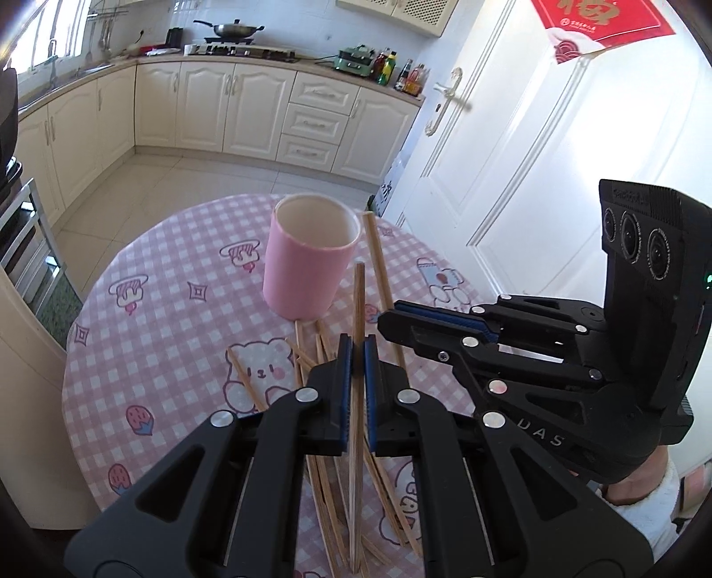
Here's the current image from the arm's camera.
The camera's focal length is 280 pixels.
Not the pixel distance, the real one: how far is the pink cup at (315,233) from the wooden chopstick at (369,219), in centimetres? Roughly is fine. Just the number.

9

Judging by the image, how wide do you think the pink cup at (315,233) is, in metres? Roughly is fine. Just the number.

0.07

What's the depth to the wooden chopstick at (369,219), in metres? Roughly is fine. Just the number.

0.20

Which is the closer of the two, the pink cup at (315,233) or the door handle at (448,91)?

pink cup

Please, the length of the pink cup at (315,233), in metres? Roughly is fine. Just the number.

0.13

